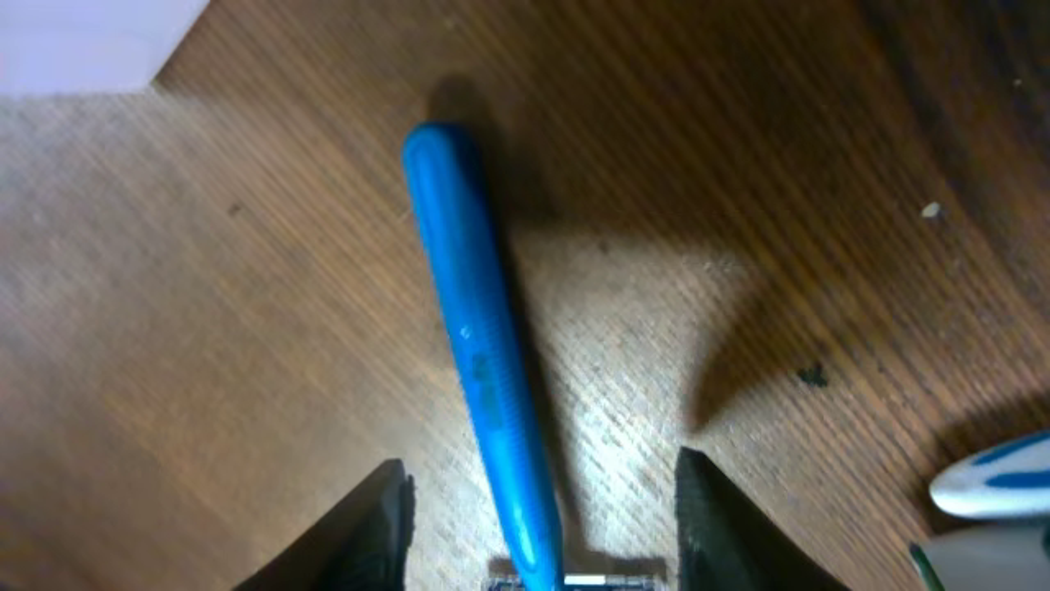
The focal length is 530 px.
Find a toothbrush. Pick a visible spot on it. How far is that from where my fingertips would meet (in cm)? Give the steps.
Where the fingertips would meet: pixel (519, 489), depth ≈ 9.5 cm
Toothbrush: pixel (443, 163), depth ≈ 8.5 cm
Forward = object depth - fingertip depth = 8.5 - 9.5 = -1.0 cm
Right of the fingertips ≈ -1.2 cm
Down from the fingertips ≈ -5.6 cm
Total distance = √(forward² + right² + down²) = √((-1.0)² + (-1.2)² + (-5.6)²) = 5.8 cm
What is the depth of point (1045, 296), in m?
0.081
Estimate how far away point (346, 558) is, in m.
0.063
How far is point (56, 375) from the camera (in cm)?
14.0
